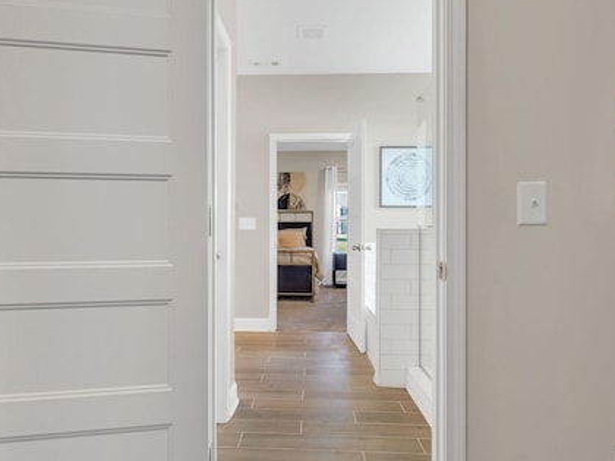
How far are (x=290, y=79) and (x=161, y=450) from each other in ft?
15.1

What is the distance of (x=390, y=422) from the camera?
2.70m

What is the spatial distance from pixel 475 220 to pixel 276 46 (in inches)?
145

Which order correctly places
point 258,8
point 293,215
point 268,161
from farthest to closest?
1. point 293,215
2. point 268,161
3. point 258,8

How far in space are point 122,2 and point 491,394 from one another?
1.48 metres

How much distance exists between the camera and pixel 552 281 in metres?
1.49

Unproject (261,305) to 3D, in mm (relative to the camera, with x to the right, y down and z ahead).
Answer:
(-461, 747, 5248)

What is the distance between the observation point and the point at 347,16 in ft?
13.6

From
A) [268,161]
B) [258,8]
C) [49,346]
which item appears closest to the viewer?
[49,346]

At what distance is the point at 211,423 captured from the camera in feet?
5.08

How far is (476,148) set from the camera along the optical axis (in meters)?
1.51

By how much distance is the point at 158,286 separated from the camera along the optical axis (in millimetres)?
1444

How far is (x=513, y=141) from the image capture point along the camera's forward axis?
4.94 ft

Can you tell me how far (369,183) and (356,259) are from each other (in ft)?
3.60

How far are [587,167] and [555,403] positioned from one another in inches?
26.4

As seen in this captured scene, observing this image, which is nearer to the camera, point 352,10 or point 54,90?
point 54,90

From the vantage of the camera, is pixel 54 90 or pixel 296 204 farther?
pixel 296 204

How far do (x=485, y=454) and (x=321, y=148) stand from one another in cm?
840

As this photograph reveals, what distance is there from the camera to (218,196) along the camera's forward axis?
2.84m

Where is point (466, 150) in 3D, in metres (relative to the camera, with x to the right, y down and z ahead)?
(0.45, -0.23, 1.50)

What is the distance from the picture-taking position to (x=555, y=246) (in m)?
1.49

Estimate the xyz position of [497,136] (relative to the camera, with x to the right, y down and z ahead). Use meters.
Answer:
(0.54, -0.26, 1.51)
